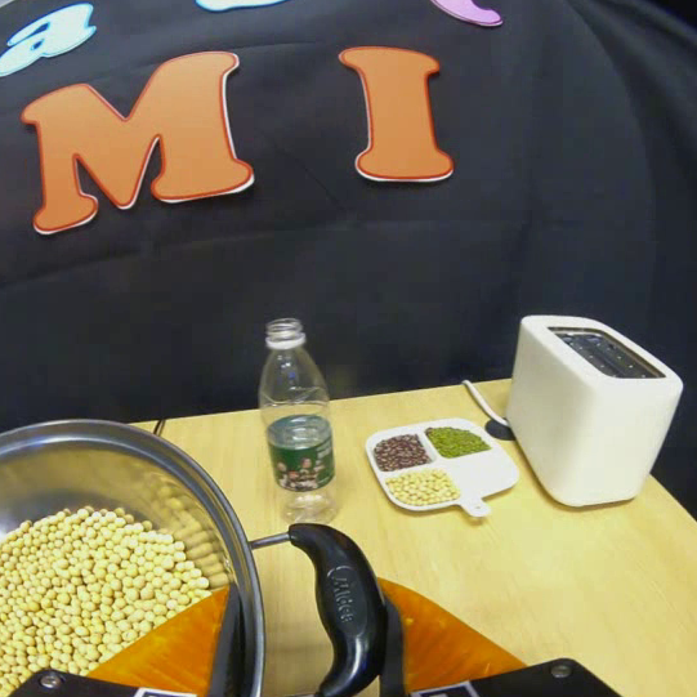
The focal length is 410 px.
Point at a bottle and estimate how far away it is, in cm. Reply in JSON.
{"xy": [291, 380], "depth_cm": 32.5}
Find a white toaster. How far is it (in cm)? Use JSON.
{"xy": [595, 391], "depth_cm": 28.8}
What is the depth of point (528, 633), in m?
0.238
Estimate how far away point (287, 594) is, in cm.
31.9
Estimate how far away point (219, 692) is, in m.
0.072
